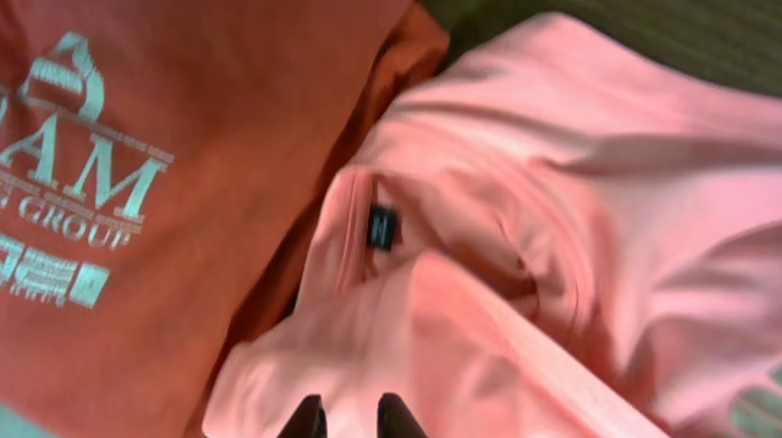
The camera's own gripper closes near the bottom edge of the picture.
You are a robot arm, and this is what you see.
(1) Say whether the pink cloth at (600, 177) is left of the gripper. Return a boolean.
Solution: false
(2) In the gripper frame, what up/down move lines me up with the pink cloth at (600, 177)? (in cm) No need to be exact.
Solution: 2 up
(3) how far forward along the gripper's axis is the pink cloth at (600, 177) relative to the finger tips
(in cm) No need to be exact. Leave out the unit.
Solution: 9
